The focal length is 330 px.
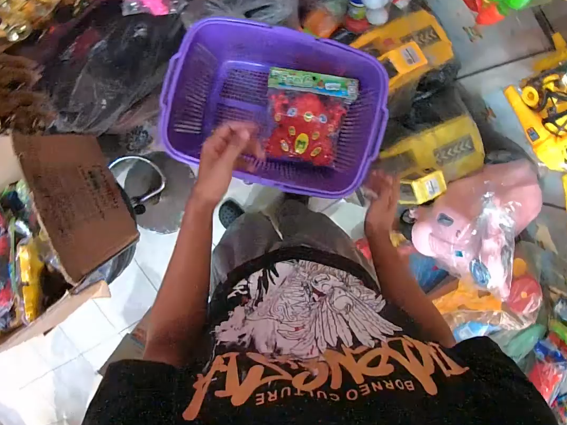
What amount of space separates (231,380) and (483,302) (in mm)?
1056

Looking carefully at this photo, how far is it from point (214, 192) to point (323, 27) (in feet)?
2.771

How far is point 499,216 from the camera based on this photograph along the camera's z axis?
719 mm

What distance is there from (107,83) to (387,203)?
86.0 centimetres

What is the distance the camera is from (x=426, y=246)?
1.026 metres

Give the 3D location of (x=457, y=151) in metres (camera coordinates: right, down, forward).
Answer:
(0.592, -0.205, 0.983)

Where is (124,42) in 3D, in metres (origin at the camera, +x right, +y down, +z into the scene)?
(-0.464, -0.498, 0.776)

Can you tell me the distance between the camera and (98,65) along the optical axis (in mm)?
775

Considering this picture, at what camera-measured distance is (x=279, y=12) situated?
698 mm

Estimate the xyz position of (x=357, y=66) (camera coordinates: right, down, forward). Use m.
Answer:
(0.146, -0.289, 0.588)

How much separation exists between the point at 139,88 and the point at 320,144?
646 millimetres

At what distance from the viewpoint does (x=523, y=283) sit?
82.5 centimetres

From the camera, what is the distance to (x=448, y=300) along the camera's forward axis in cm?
101.8

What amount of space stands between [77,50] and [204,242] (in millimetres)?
763

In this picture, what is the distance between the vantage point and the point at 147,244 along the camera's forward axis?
4.842 feet

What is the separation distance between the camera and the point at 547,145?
17.34 inches

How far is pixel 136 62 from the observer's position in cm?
85.0
